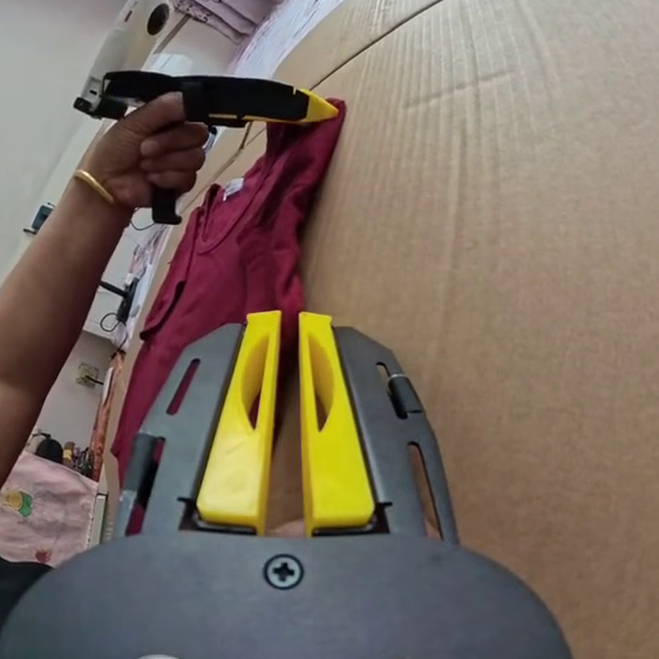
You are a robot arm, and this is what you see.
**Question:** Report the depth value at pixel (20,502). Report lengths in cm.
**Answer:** 150.9 centimetres

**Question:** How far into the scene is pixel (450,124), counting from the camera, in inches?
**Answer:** 11.1 inches

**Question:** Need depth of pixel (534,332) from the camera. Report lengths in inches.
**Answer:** 7.5 inches

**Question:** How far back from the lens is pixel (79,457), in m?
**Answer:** 2.149 metres

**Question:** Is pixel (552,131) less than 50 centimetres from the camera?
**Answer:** yes

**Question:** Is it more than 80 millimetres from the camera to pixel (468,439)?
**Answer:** yes

